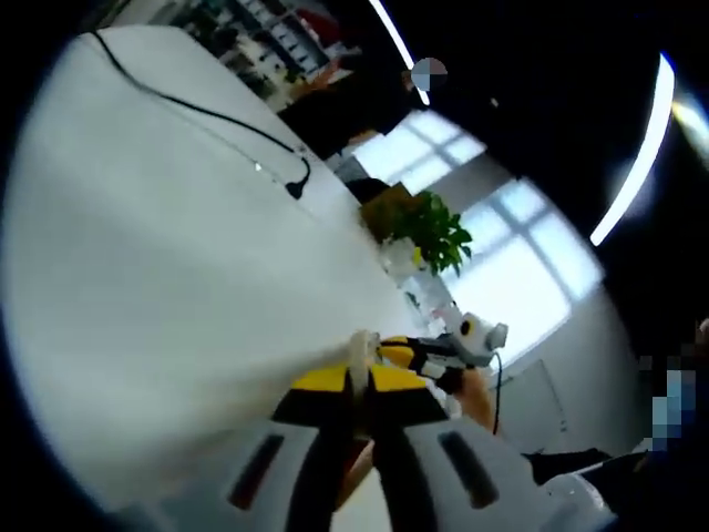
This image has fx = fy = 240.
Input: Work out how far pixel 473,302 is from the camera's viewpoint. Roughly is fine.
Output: ~230cm
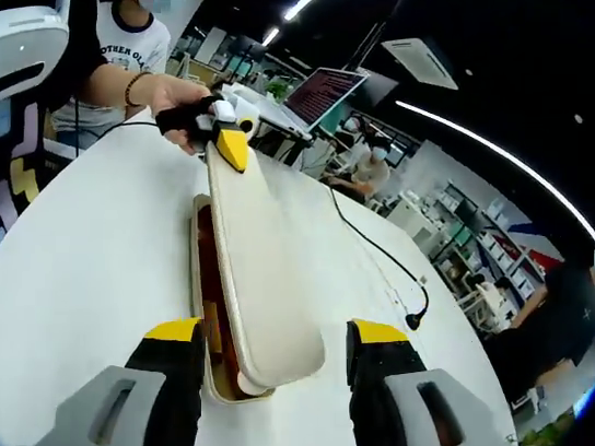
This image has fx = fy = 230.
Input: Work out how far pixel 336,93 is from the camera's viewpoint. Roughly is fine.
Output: ~58cm
